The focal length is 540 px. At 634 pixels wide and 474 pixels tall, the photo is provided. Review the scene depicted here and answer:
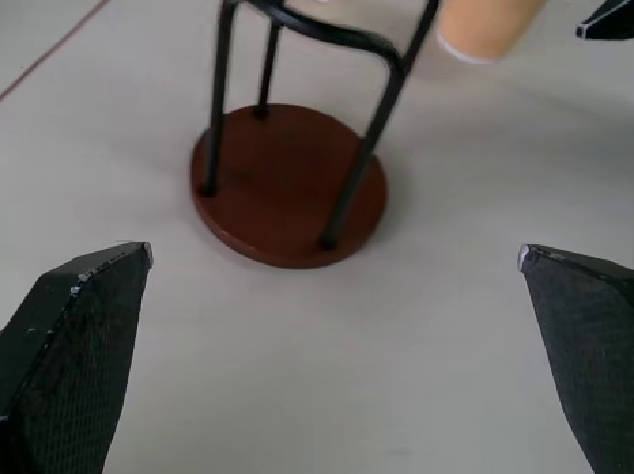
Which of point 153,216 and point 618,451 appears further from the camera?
point 153,216

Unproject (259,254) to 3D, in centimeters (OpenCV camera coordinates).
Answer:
(-2.6, 0.8, 24.2)

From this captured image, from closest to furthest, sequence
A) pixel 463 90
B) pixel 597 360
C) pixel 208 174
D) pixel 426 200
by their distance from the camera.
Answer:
pixel 597 360 → pixel 208 174 → pixel 426 200 → pixel 463 90

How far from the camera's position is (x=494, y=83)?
1.194 feet

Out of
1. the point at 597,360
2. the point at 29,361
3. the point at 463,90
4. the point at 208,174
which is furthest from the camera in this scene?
the point at 463,90

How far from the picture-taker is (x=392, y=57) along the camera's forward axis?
16.2cm

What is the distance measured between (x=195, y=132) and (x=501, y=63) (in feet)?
0.744

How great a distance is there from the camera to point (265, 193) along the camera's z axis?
10.21 inches

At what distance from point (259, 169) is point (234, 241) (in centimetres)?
4.4

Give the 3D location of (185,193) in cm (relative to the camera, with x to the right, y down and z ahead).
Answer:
(-6.4, -2.1, 25.9)

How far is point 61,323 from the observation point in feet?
0.212

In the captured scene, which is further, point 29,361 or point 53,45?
point 53,45

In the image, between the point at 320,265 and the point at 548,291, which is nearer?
the point at 548,291

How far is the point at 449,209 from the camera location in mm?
290

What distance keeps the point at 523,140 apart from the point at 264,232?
7.27 inches

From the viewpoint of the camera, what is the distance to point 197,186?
9.99 inches

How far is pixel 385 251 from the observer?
26.7 centimetres

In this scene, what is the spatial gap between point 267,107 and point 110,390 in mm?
224

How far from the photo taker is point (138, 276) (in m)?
0.094

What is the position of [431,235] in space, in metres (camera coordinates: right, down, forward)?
(0.058, -0.001, 0.279)

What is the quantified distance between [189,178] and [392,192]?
10.6 cm

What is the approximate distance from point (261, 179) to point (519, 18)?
0.205 metres

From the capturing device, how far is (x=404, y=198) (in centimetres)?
28.8
